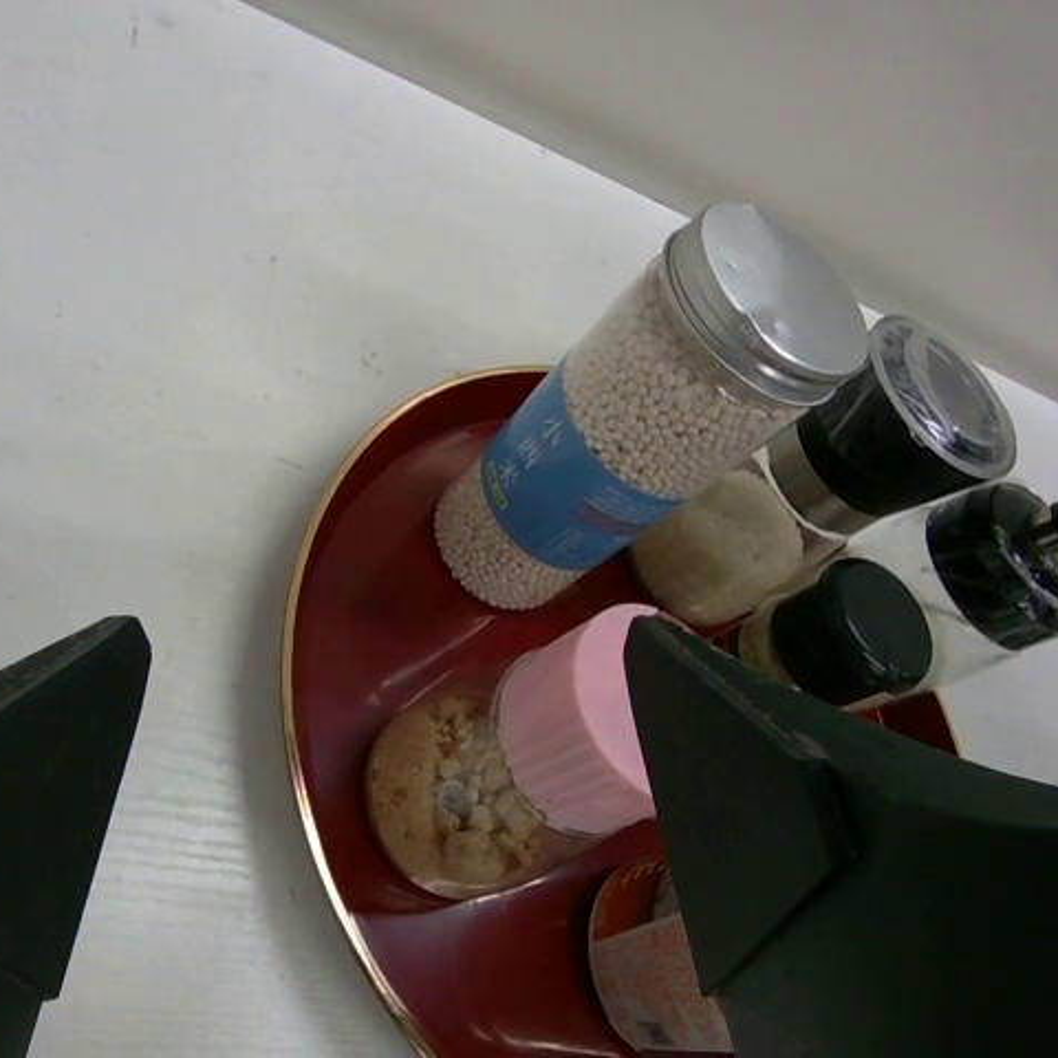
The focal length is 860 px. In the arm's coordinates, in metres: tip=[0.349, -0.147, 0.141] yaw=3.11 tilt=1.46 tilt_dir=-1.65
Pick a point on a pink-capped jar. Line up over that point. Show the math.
Pink-capped jar: pixel (505, 772)
Going straight down, the gripper lands at: (194, 815)
Offset right in the picture ≈ 0.056 m
Offset up in the picture ≈ -0.001 m
Picture right, in the arm's axes = (cos(yaw), sin(yaw)) = (cos(3.11), sin(3.11)) = (-1.000, 0.032)
Picture up, in the arm's axes = (-sin(yaw), cos(yaw)) = (-0.032, -1.000)
Move = offset right * picture right + offset up * picture up = 0.056 * (-1.000, 0.032) + (-0.001) * (-0.032, -1.000) = (-0.056, 0.003) m
New position = tip + move = (0.349, -0.147) + (-0.056, 0.003) = (0.293, -0.144) m
Length of the move = sqrt((-0.056)^2 + 0.003^2) = 0.056 m
Lined up to begin with (within 0.02 m)? 0.056 >= 0.02, so no
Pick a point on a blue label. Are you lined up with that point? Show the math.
Blue label: pixel (560, 505)
Going straight down, the gripper lands at: (194, 815)
Offset right in the picture ≈ 0.083 m
Offset up in the picture ≈ 0.086 m
Picture right, in the arm's axes = (cos(yaw), sin(yaw)) = (cos(3.11), sin(3.11)) = (-1.000, 0.032)
Picture up, in the arm's axes = (-sin(yaw), cos(yaw)) = (-0.032, -1.000)
Move = offset right * picture right + offset up * picture up = 0.083 * (-1.000, 0.032) + 0.086 * (-0.032, -1.000) = (-0.086, -0.083) m
New position = tip + move = (0.349, -0.147) + (-0.086, -0.083) = (0.263, -0.230) m
Length of the move = sqrt((-0.086)^2 + (-0.083)^2) = 0.120 m
Lined up (within 0.02 m)? 0.120 >= 0.02, so no
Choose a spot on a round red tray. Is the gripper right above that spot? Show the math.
Round red tray: pixel (481, 979)
Going straight down, the gripper lands at: (194, 815)
Offset right in the picture ≈ 0.092 m
Offset up in the picture ≈ -0.039 m
Picture right, in the arm's axes = (cos(yaw), sin(yaw)) = (cos(3.11), sin(3.11)) = (-1.000, 0.032)
Picture up, in the arm's axes = (-sin(yaw), cos(yaw)) = (-0.032, -1.000)
Move = offset right * picture right + offset up * picture up = 0.092 * (-1.000, 0.032) + (-0.039) * (-0.032, -1.000) = (-0.091, 0.042) m
New position = tip + move = (0.349, -0.147) + (-0.091, 0.042) = (0.258, -0.105) m
Length of the move = sqrt((-0.091)^2 + 0.042^2) = 0.100 m
Lined up (within 0.02 m)? 0.100 >= 0.02, so no
